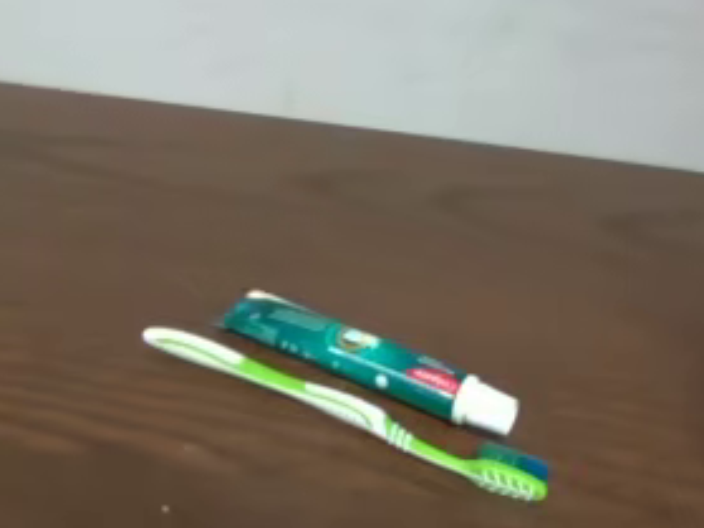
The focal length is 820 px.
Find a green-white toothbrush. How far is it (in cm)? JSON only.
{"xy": [505, 468], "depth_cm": 32.5}
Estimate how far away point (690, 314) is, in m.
0.453
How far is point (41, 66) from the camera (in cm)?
60.8
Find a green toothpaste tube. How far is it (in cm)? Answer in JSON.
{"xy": [382, 365], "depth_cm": 35.7}
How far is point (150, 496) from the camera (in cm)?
30.4
